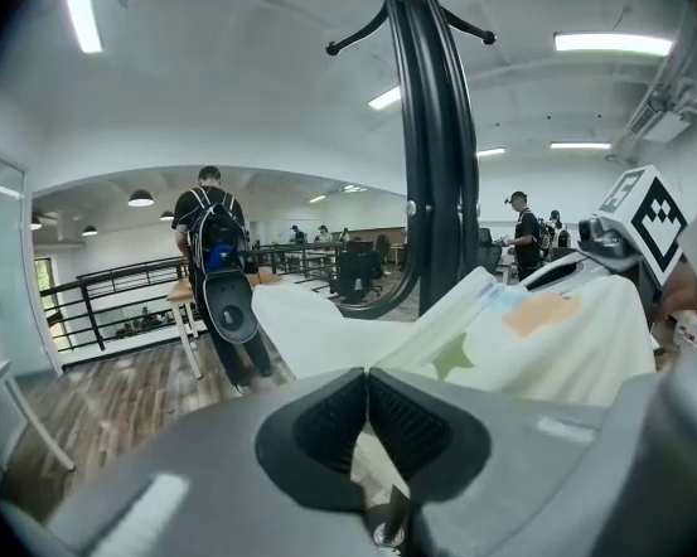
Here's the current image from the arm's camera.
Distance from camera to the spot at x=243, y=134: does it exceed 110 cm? Yes.
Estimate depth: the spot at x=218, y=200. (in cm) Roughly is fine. 106 cm.
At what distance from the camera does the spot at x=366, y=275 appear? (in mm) 2286 mm.
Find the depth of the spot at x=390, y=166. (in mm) 3770 mm.
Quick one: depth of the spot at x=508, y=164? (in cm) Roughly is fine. 312 cm.
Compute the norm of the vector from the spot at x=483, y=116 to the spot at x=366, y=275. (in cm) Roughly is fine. 359 cm.
